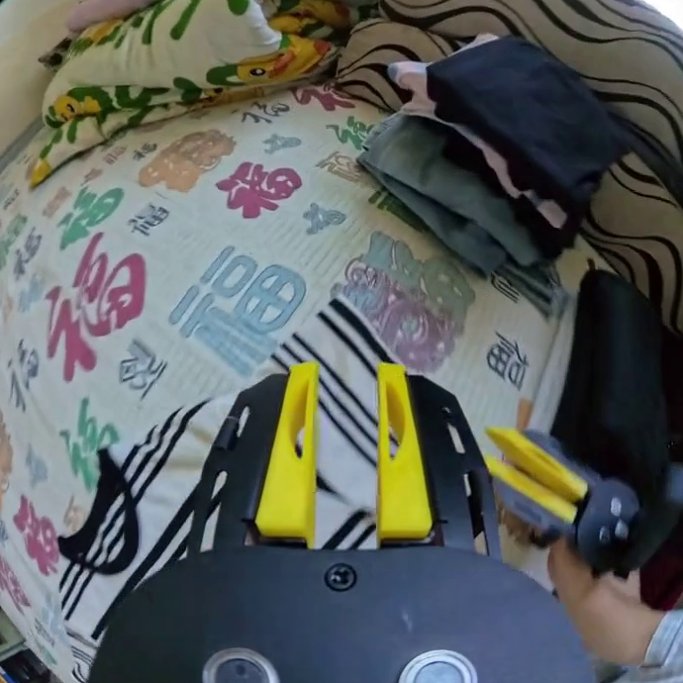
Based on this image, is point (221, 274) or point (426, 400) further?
point (221, 274)

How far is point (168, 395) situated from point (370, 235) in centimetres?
31.7

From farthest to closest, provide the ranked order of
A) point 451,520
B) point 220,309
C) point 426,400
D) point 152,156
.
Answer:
point 152,156 → point 220,309 → point 426,400 → point 451,520

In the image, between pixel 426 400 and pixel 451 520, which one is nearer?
pixel 451 520

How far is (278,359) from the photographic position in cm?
29.5

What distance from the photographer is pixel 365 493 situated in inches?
10.24

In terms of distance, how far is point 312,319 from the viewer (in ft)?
1.03

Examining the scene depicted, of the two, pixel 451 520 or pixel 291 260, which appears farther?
pixel 291 260

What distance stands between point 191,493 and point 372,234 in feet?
1.25

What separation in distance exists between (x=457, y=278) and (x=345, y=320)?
0.17m

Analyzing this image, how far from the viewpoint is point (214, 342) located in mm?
295

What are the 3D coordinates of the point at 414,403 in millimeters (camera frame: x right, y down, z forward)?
(26, 22, 95)

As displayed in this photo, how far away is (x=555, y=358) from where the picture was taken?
1.021 ft

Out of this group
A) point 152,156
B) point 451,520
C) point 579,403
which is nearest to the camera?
point 451,520

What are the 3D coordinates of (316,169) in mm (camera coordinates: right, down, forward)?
(-41, -271, 393)

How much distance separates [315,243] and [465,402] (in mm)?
267

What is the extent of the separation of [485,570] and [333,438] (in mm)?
243

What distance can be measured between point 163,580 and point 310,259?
33.5 cm

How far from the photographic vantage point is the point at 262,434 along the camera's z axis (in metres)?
0.08

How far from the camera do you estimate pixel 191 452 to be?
0.843 feet

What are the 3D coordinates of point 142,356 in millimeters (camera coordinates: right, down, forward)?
(-238, 15, 282)

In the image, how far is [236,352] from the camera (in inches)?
11.57

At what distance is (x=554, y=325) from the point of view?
34.2 centimetres
